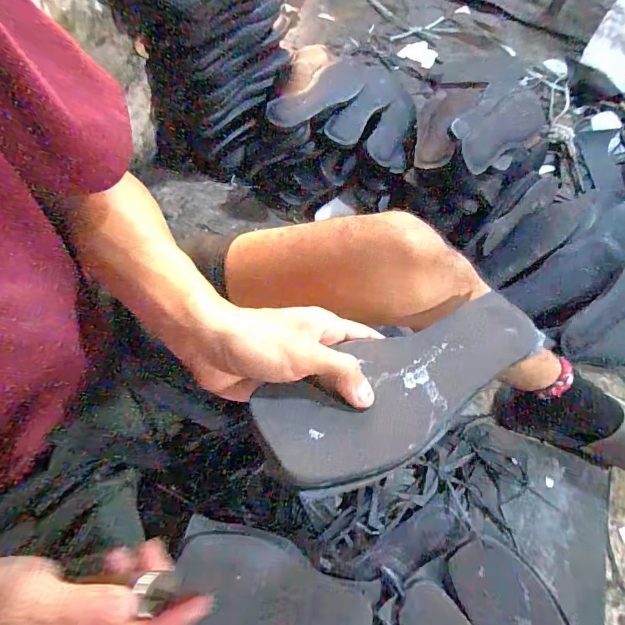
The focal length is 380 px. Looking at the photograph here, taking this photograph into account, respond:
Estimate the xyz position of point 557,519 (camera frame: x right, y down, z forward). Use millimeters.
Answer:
(356, 293, 546)

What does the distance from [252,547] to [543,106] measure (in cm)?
108.3

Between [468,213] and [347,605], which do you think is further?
[468,213]

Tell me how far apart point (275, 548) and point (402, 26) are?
1.201 meters

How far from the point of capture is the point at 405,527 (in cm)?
51.5

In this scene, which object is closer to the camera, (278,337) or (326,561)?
(278,337)

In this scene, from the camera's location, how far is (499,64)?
897 mm

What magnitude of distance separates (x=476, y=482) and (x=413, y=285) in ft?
1.291

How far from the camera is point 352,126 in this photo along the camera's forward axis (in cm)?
67.3

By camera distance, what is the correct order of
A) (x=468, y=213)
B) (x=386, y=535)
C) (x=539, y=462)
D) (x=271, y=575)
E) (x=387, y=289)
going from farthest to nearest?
1. (x=468, y=213)
2. (x=539, y=462)
3. (x=386, y=535)
4. (x=271, y=575)
5. (x=387, y=289)

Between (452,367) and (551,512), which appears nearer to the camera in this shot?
(452,367)

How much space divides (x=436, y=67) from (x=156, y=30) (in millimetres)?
665

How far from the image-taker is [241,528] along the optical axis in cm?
46.4

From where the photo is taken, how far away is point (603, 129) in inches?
30.25

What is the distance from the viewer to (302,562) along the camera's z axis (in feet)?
1.573

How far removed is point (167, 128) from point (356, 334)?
675 millimetres

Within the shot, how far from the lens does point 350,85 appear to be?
0.687m

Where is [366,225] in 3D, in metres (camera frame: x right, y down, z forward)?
(0.048, -0.077, 0.315)

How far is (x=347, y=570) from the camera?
489 millimetres

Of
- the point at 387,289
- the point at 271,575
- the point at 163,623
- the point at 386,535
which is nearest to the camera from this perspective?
the point at 163,623

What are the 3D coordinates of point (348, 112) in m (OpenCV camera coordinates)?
(0.070, -0.372, 0.661)

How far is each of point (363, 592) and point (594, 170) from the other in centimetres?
88.8

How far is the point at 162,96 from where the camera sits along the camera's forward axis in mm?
713
